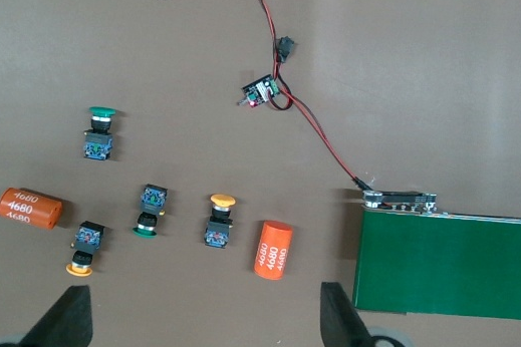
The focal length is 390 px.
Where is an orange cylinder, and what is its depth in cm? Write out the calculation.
Pixel: (25, 207)
Opposite edges: (0, 199), (58, 216)
Apparent size = sqrt((58 - 0)**2 + (216 - 199)**2) = 60 px
Actual size ~ 8.8 cm
Distance = focal length * actual size / apparent size = 390 * 8.8 / 60 = 57.2 cm
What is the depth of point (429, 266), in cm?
57.1
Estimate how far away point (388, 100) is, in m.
0.617
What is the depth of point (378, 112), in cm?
61.9
